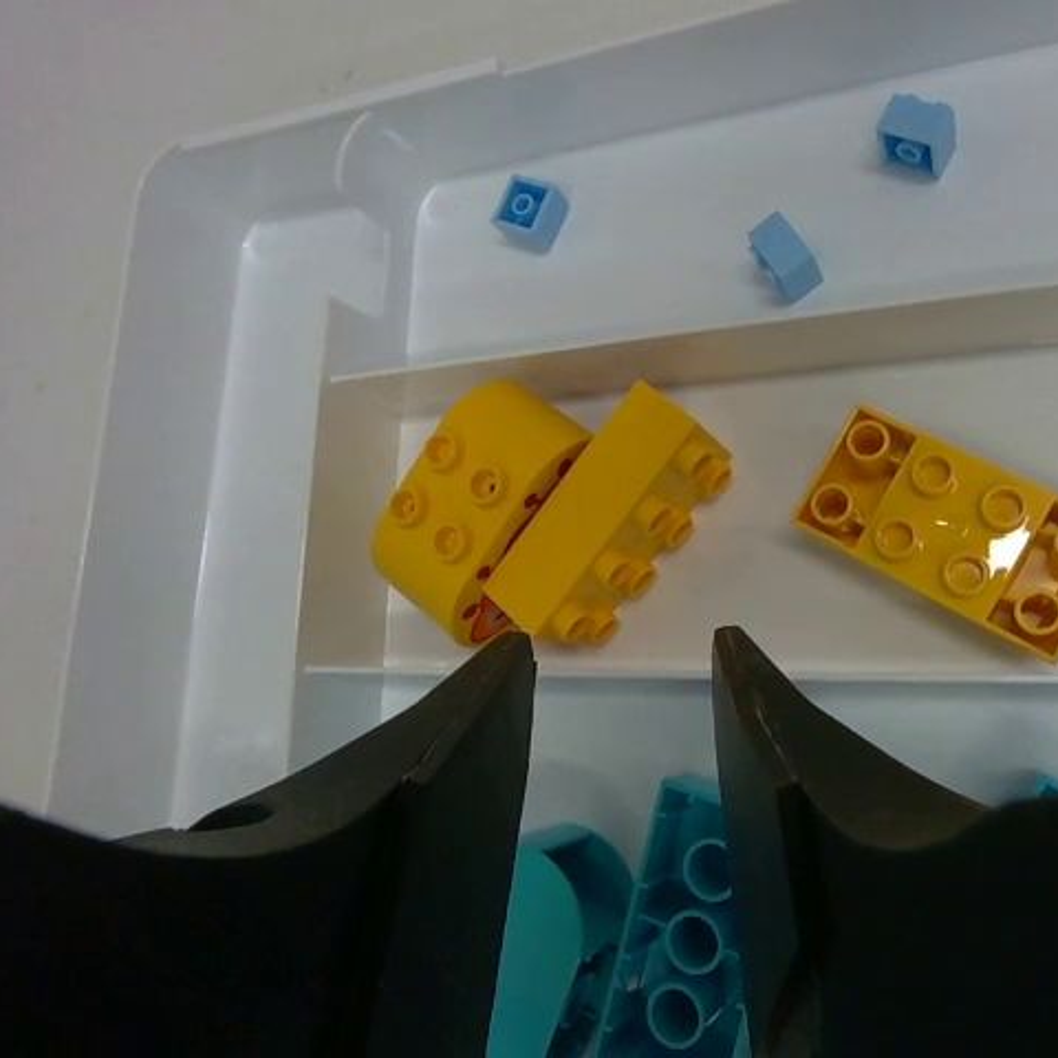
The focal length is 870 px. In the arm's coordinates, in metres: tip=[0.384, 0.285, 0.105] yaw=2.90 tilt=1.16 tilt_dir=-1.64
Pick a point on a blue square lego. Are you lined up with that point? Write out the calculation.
Blue square lego: pixel (915, 126)
Spot straight below the gripper: (746, 682)
Gap right in the picture: about 0.054 m
Gap up in the picture: about 0.129 m
Picture right, in the arm's axes = (cos(yaw), sin(yaw)) = (cos(2.90), sin(2.90)) = (-0.971, 0.239)
Picture up, in the arm's axes = (-sin(yaw), cos(yaw)) = (-0.239, -0.971)
Move = gap right * picture right + gap up * picture up = 0.054 * (-0.971, 0.239) + 0.129 * (-0.239, -0.971) = (-0.083, -0.112) m
Goal = tip + move = (0.384, 0.285) + (-0.083, -0.112) = (0.301, 0.173) m
Length of the move = sqrt((-0.083)^2 + (-0.112)^2) = 0.139 m
Lined up (within 0.02 m)? 0.139 >= 0.02, so no
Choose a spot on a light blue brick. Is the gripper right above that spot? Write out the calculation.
Light blue brick: pixel (783, 254)
Spot straight below the gripper: (746, 682)
Gap right in the picture: about 0.020 m
Gap up in the picture: about 0.102 m
Picture right, in the arm's axes = (cos(yaw), sin(yaw)) = (cos(2.90), sin(2.90)) = (-0.971, 0.239)
Picture up, in the arm's axes = (-sin(yaw), cos(yaw)) = (-0.239, -0.971)
Move = gap right * picture right + gap up * picture up = 0.020 * (-0.971, 0.239) + 0.102 * (-0.239, -0.971) = (-0.044, -0.094) m
Goal = tip + move = (0.384, 0.285) + (-0.044, -0.094) = (0.340, 0.191) m
Length of the move = sqrt((-0.044)^2 + (-0.094)^2) = 0.104 m
Lined up (within 0.02 m)? 0.104 >= 0.02, so no
